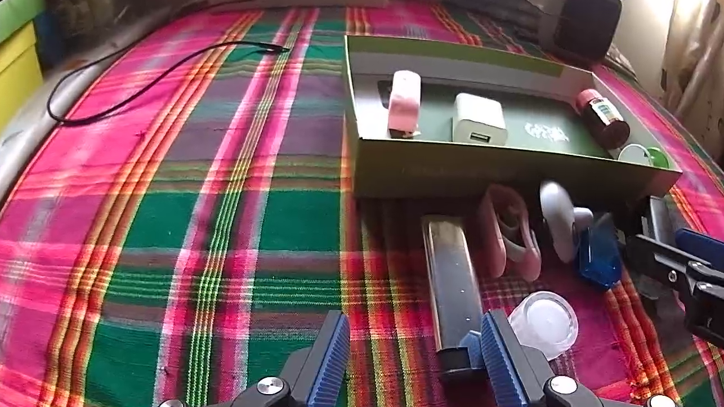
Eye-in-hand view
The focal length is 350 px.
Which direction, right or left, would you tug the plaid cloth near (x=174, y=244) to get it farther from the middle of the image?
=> left
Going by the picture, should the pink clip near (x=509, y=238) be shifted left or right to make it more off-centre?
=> right
